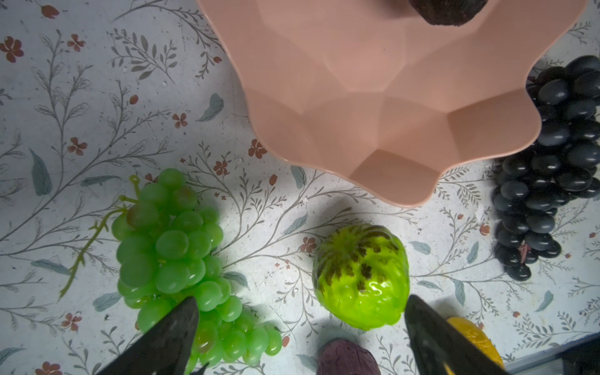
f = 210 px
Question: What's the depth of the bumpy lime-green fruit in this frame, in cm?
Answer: 14.3 centimetres

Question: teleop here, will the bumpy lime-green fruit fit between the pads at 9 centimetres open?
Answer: Yes

